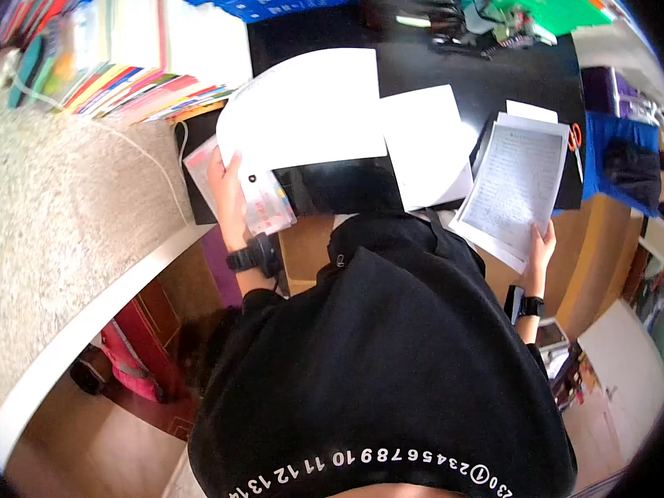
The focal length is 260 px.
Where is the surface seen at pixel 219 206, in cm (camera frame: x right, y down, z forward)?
(-18.2, -6.8, 38.2)

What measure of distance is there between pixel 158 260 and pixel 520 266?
89.0 cm

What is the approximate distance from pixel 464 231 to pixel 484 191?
11.3 centimetres

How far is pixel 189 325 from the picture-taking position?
5.509ft

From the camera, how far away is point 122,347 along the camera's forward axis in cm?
185.1

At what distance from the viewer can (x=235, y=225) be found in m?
0.388

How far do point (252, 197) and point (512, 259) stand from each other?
0.662 metres

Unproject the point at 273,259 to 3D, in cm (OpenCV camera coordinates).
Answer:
(-9.1, 1.6, 38.8)

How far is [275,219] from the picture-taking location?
2.208 feet

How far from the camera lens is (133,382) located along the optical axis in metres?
1.988

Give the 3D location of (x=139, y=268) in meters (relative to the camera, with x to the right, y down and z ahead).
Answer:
(-0.484, 0.053, 0.508)

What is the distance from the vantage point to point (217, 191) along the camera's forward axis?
0.376 metres

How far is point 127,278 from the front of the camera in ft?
1.540

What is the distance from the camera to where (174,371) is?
5.995 ft

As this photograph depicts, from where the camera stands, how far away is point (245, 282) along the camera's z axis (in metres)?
0.403
